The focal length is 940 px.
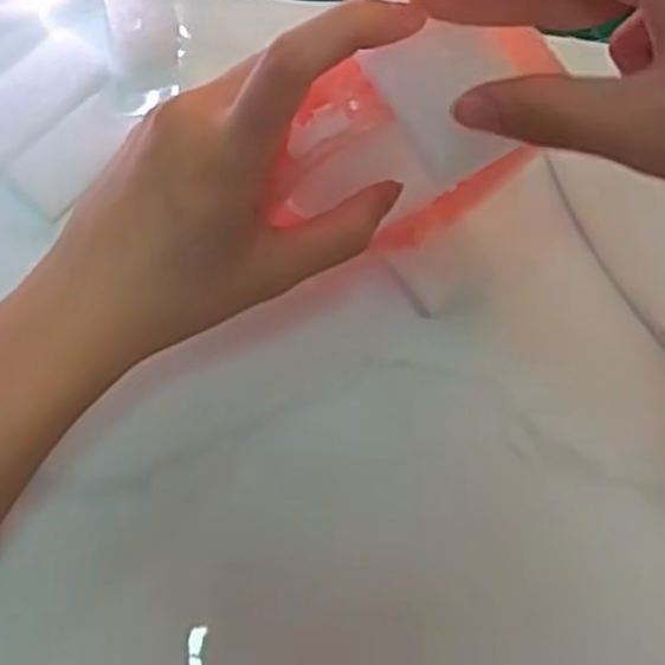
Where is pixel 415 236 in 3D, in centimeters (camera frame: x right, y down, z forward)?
(2.9, -3.5, 33.6)

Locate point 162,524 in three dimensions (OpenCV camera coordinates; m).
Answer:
(-0.056, 0.061, 0.317)

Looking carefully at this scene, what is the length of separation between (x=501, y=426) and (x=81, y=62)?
21.5 centimetres

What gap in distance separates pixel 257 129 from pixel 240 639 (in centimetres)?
16.4

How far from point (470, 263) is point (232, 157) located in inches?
5.24

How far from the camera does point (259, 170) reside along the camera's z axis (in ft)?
0.827

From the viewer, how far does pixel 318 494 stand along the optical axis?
0.328 metres

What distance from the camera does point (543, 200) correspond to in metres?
0.360

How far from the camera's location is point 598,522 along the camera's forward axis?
331 mm

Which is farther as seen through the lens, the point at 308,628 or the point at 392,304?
the point at 392,304

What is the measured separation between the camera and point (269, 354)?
0.338 metres

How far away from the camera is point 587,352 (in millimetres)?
352

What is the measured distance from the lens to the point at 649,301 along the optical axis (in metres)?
0.355

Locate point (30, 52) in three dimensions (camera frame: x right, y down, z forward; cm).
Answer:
(-12.4, -11.4, 36.4)

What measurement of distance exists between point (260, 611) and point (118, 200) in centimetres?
14.1

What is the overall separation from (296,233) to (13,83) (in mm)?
158

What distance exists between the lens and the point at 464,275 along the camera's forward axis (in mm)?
353

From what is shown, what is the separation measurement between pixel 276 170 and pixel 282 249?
0.085 ft

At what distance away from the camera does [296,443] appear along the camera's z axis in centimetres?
33.1
